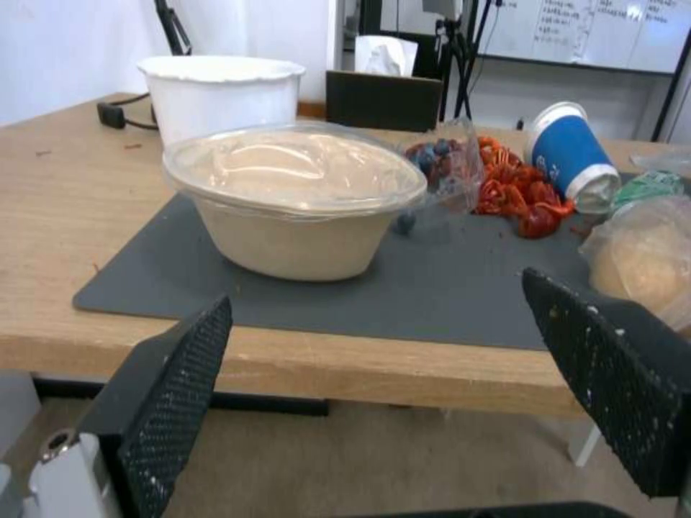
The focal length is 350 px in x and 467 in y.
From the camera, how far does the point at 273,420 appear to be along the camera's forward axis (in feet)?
3.73

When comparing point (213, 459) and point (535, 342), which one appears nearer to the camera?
point (535, 342)

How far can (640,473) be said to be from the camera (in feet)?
0.24

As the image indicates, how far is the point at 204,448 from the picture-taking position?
1.05m

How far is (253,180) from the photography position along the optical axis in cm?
31.8

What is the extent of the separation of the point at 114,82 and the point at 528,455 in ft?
4.58

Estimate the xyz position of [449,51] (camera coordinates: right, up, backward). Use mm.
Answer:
(581, 882, -1936)

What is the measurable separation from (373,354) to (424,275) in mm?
98

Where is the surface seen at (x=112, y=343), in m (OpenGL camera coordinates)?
(-0.152, -0.040, -0.227)

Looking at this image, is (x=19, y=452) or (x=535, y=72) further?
(x=535, y=72)

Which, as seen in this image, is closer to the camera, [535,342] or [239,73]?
[535,342]

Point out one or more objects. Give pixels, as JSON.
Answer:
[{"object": "dish", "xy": [296, 202]}]

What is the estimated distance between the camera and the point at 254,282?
0.28 m

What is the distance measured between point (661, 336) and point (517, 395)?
164 millimetres

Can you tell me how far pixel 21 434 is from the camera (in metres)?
1.07

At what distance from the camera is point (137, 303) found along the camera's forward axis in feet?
0.84

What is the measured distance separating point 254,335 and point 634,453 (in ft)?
0.68

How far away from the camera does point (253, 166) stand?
12.74 inches
